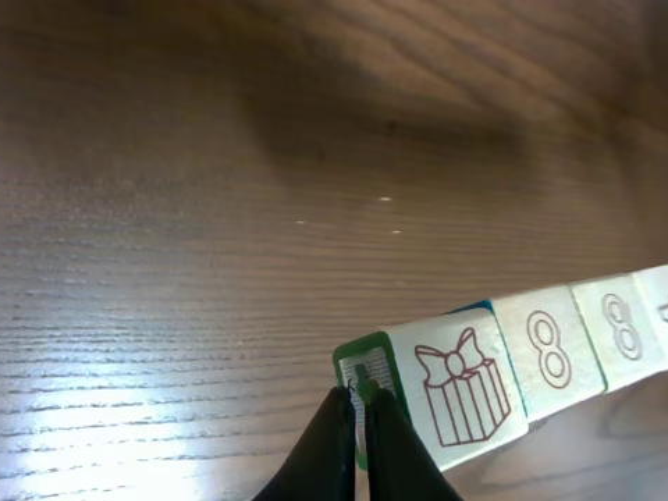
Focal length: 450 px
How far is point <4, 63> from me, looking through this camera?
5.8 inches
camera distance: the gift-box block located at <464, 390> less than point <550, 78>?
yes
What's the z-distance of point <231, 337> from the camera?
7.7 inches
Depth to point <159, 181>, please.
6.8 inches
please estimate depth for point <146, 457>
7.4 inches
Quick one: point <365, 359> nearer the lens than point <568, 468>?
yes
